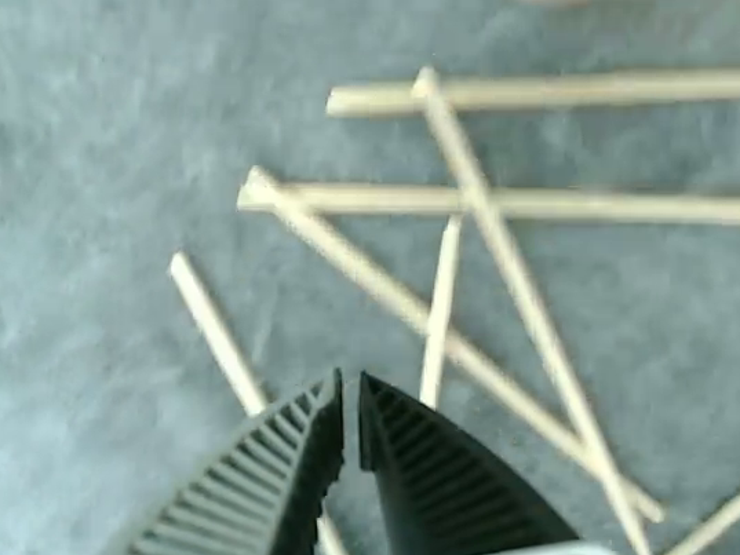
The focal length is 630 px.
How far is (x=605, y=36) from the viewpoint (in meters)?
0.181

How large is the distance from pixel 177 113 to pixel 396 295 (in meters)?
0.091

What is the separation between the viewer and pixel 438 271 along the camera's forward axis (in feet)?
0.700

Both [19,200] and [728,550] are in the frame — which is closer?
[19,200]

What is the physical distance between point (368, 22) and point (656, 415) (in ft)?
0.560

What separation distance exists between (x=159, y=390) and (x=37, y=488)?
6.6 cm

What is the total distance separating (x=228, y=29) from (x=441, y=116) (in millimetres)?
67

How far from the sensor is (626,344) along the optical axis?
22.0 cm

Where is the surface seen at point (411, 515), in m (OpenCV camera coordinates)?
(0.006, 0.034, 0.089)

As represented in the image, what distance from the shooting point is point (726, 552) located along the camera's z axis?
25.9 centimetres

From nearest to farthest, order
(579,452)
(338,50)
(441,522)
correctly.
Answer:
(441,522)
(338,50)
(579,452)

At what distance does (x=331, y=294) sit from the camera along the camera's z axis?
212 mm

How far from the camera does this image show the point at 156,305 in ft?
0.688

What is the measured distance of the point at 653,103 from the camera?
187mm

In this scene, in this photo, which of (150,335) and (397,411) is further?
(150,335)

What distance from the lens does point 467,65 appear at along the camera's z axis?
0.185m

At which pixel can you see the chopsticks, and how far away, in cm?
(438, 306), 21.9 cm

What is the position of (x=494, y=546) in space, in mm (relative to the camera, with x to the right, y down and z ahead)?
(16, 35, 82)
